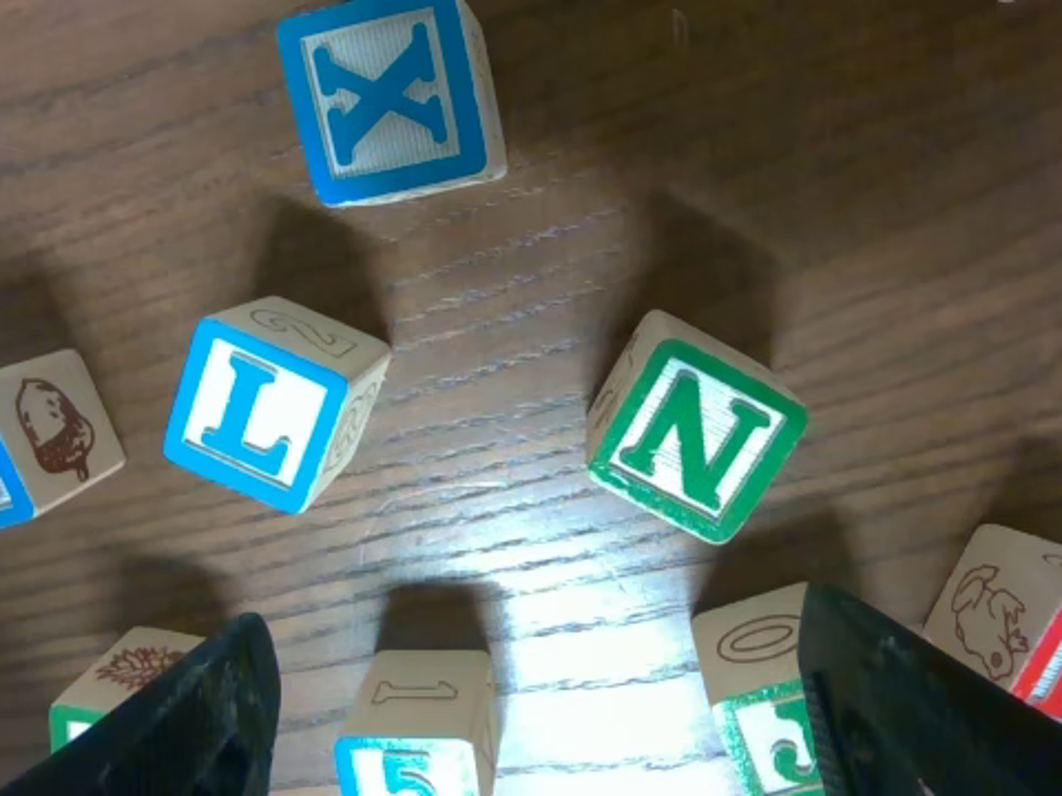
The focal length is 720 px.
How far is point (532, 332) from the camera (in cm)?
15.4
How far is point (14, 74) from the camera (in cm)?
15.0
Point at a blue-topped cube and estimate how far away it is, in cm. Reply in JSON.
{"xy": [381, 56], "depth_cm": 11.4}
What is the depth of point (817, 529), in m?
0.16
